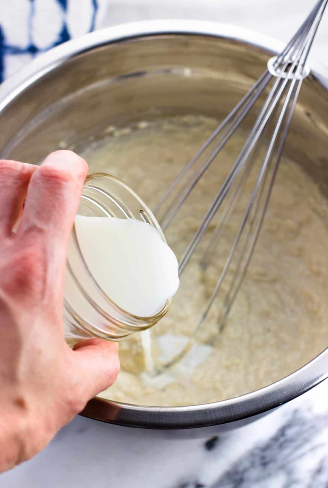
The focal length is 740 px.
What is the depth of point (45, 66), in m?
0.383
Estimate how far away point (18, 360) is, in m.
0.252
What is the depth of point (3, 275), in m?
0.252
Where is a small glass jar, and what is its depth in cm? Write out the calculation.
Position in the image: (81, 280)
Endpoints: (96, 335), (110, 176)
Apparent span = sqrt((110 - 96)^2 + (335 - 176)^2) = 160 px
Physical span: about 6.3 cm
Distance from the camera = focal length * physical span / apparent span = 740 * 6.3 / 160 = 29.1 cm
